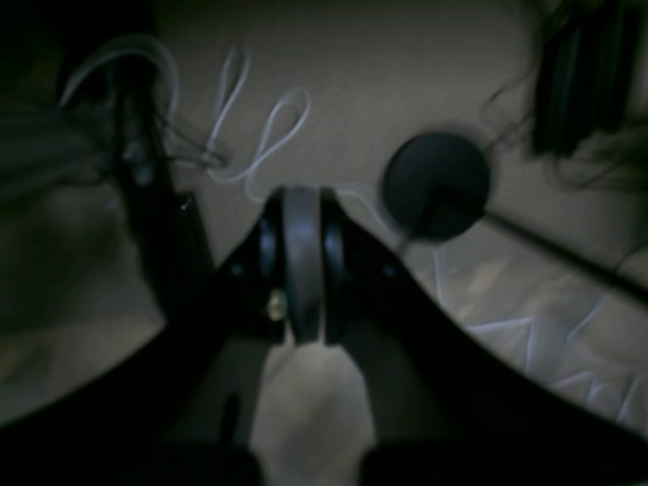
Can you estimate how far the point at (561, 248) is from the point at (48, 205) (centimetres)? A rough figure will do. Just the number.
79
Give the 3D distance separating the point at (520, 97) and the point at (617, 359). Report lengths in centimetres. A rough figure will do. Just the number.
76
Camera-wise, the point at (617, 359) or the point at (422, 61), which is closer?
point at (422, 61)
